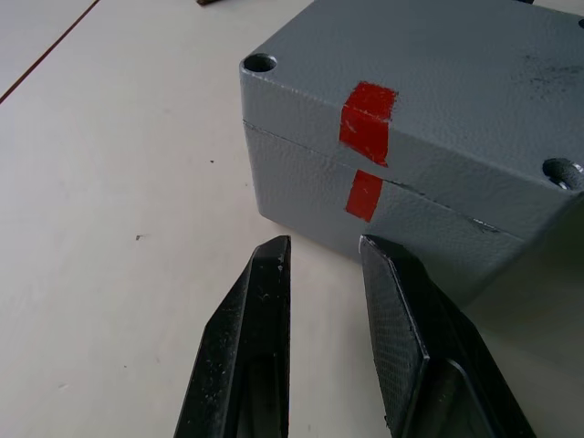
Estimate depth: the point at (495, 97). A rough figure will do. Don't use digits.

Seventy-six millimetres.

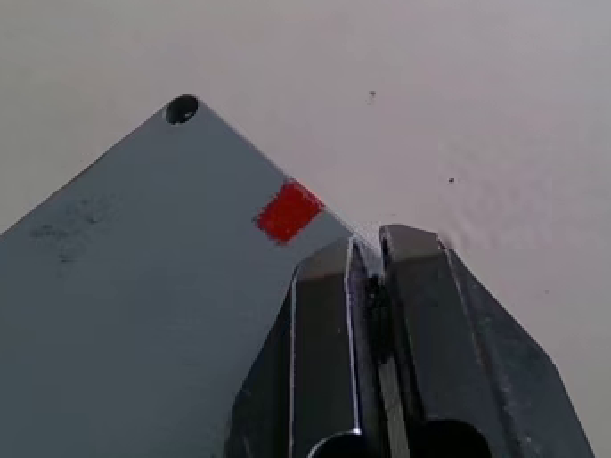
Estimate depth: the box at (113, 344). A rough figure will do. Don't use digits.

One hundred twelve millimetres.

